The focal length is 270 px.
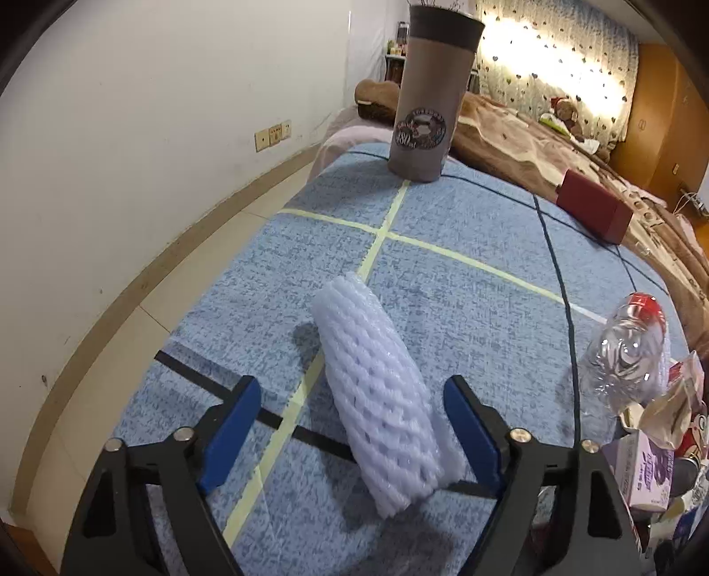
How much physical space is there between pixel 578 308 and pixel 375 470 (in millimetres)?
210

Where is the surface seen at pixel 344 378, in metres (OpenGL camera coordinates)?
(-0.002, -0.029, -0.107)

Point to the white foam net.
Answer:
[381,395]

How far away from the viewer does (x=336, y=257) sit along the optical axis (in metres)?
0.184

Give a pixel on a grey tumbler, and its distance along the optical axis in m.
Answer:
[432, 93], 0.188 m

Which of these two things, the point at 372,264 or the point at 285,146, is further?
the point at 285,146

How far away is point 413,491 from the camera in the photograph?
82 millimetres

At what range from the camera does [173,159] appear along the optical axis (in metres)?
0.661

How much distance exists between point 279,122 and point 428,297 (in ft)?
3.984

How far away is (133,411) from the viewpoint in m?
0.106

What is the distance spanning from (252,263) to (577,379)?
23.8cm

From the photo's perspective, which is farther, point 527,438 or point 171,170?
point 171,170

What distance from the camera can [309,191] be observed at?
0.781 ft

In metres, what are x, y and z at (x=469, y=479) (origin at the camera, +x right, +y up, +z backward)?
(0.056, -0.082, -0.101)

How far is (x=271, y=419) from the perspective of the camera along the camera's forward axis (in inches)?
4.57

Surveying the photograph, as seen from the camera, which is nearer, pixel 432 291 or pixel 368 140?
pixel 432 291

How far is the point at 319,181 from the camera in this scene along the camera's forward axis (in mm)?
250

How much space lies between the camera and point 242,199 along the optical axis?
104.5 centimetres

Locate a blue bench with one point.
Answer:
(465, 284)

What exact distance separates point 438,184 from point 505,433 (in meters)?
0.266

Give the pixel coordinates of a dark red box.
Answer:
(594, 213)
